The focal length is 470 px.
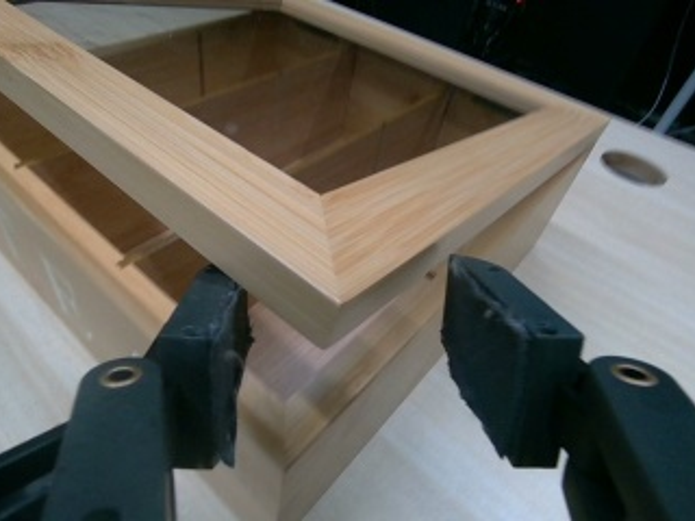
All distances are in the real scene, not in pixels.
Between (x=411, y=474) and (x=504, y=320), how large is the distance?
13.4cm

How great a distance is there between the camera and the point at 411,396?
212 millimetres

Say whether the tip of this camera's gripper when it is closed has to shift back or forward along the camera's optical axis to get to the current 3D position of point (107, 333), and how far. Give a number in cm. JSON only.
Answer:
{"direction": "forward", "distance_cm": 5.1}

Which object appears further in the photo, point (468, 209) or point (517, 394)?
point (468, 209)

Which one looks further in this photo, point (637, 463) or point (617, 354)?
point (617, 354)

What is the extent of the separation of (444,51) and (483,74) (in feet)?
0.123

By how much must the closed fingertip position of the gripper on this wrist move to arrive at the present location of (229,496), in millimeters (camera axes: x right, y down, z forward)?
(-40, 75, 46)

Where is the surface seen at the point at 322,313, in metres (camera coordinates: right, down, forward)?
(-0.004, 0.009, 0.081)

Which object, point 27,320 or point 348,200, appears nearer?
point 348,200

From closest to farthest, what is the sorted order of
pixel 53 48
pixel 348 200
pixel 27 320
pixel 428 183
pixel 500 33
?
pixel 348 200, pixel 428 183, pixel 53 48, pixel 27 320, pixel 500 33

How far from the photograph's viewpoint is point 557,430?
0.075 meters

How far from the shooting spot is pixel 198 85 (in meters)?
0.293

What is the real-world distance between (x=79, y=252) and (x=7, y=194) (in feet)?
0.177

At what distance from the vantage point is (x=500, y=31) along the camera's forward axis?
1.969 m

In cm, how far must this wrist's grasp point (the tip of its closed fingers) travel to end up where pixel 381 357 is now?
2.6

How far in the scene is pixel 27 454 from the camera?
5.8cm

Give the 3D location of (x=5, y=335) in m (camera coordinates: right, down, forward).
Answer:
(-0.154, 0.034, 0.199)

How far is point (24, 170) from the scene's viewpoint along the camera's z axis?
165 millimetres

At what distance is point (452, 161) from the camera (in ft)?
0.496

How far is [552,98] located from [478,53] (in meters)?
1.894

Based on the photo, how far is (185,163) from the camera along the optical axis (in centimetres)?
9.9

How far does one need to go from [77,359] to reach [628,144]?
0.448m

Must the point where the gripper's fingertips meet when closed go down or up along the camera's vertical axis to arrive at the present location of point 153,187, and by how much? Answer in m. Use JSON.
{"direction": "up", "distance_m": 0.022}

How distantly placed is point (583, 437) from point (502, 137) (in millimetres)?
138

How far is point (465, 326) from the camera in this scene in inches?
3.54

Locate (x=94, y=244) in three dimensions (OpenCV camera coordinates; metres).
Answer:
(-0.077, -0.005, 0.138)

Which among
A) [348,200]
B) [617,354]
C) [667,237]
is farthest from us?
[667,237]
